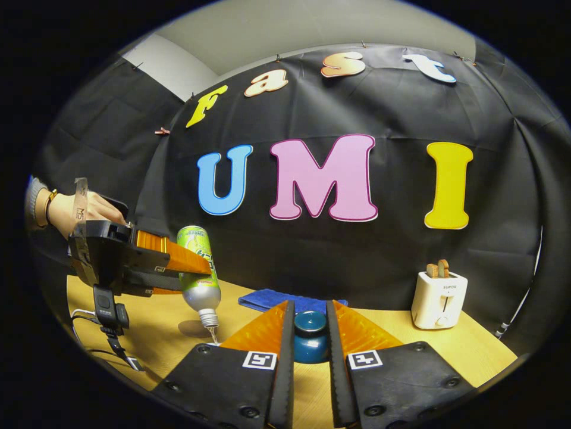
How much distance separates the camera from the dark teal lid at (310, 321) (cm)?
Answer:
It's 10.5 cm away.
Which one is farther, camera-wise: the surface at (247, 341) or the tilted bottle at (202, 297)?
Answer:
The tilted bottle at (202, 297).
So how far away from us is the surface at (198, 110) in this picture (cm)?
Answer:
It's about 116.7 cm away.
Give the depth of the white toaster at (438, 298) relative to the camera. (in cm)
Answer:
Roughly 29.7 cm from the viewpoint.
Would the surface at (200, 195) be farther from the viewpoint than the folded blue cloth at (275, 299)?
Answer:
yes
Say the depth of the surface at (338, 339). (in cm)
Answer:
Its depth is about 7.8 cm.
